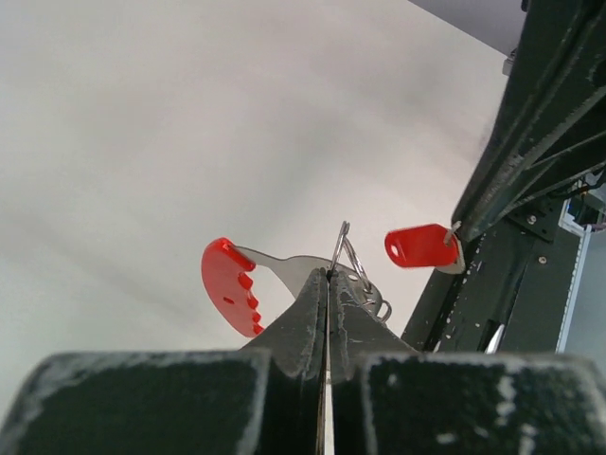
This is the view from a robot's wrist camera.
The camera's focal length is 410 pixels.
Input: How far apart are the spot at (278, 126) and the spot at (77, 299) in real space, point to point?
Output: Approx. 11.4 inches.
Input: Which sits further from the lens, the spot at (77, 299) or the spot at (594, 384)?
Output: The spot at (77, 299).
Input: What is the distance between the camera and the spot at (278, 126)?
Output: Approx. 20.2 inches.
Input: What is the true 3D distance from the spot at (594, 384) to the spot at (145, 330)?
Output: Approx. 15.1 inches.
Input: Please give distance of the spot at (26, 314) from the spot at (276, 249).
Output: Approx. 8.8 inches.
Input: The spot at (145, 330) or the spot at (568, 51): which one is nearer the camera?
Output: The spot at (568, 51).
